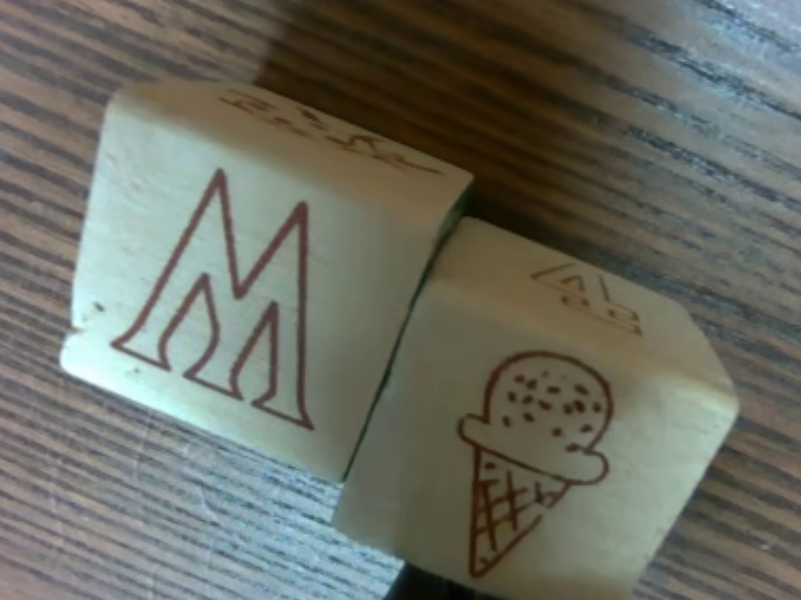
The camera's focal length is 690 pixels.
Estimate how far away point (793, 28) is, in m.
0.08
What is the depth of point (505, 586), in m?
0.07
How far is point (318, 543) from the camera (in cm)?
10.7
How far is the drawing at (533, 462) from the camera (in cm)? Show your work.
Real span ≈ 1.2 cm
Endpoints: (474, 467), (605, 456)
Span in pixels = √((605 - 474)² + (467 - 456)²) = 131 px
Depth = focal length × real span / span in pixels = 690 × 1.2 / 131 = 6.3 cm
